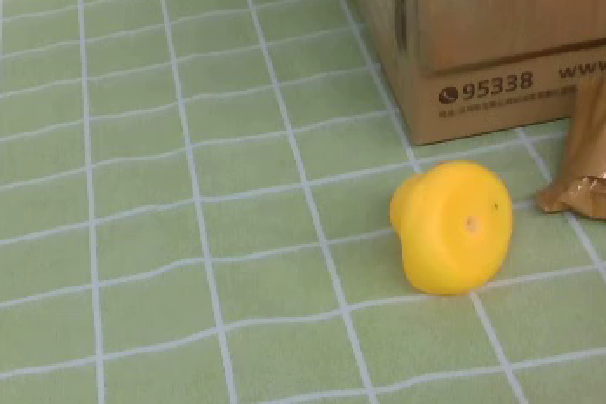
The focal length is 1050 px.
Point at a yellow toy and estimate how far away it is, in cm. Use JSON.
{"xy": [451, 223], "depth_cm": 38.2}
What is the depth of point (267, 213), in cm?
45.1
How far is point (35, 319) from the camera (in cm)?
42.7
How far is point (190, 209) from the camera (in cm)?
46.1
